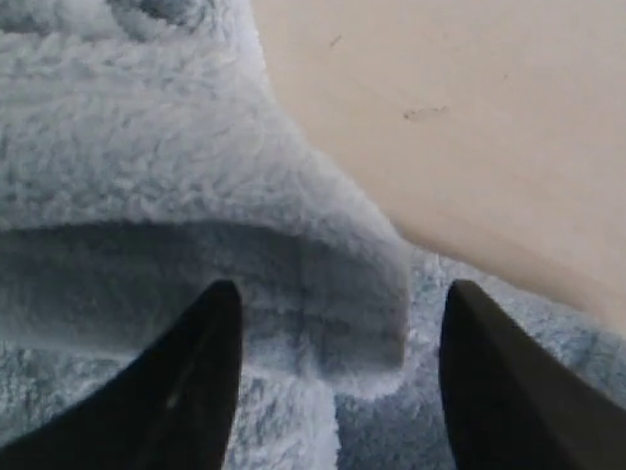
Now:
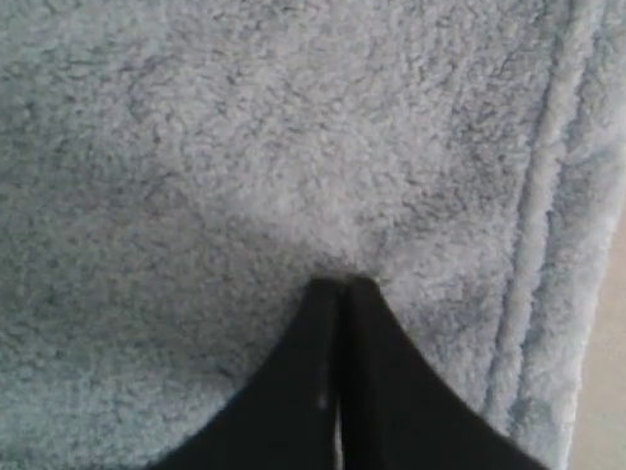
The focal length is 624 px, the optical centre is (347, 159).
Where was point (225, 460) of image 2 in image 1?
on the gripper
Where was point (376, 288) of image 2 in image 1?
on the gripper
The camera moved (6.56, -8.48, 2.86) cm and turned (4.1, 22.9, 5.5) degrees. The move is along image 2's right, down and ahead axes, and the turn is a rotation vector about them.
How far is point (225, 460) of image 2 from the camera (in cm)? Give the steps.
Same point in image 1: it moves with the camera, so can't triangulate
Depth: about 6.3 cm
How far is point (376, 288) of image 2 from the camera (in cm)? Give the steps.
Same point in image 1: it moves with the camera, so can't triangulate
Depth: about 11.4 cm
